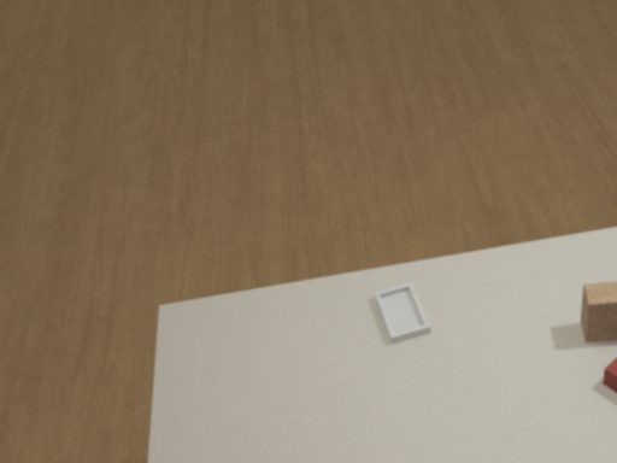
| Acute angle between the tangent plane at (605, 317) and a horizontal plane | 90° |
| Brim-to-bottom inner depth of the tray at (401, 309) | 8 millimetres |
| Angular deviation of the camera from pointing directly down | 45° |
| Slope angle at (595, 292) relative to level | 0° |
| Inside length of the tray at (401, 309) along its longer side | 67 millimetres |
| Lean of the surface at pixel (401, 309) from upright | 90° |
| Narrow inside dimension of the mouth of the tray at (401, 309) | 40 millimetres |
